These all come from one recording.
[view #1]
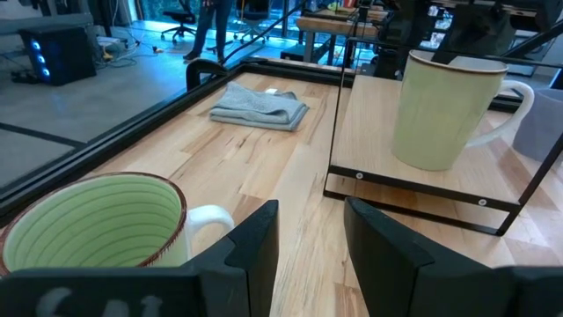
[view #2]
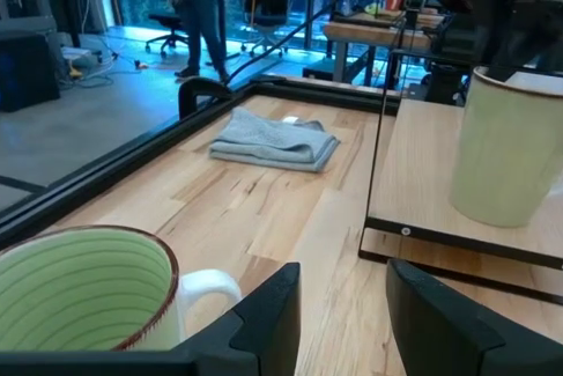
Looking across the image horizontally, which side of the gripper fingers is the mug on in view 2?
left
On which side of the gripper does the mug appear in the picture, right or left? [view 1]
left
